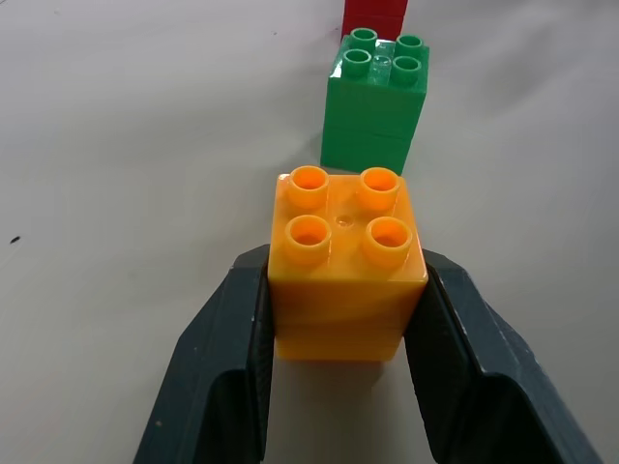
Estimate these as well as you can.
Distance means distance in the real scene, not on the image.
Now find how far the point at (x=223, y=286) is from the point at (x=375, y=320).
approx 0.035m
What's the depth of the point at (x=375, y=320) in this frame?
I'd say 0.085m.
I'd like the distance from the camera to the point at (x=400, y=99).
It's roughly 0.122m from the lens.
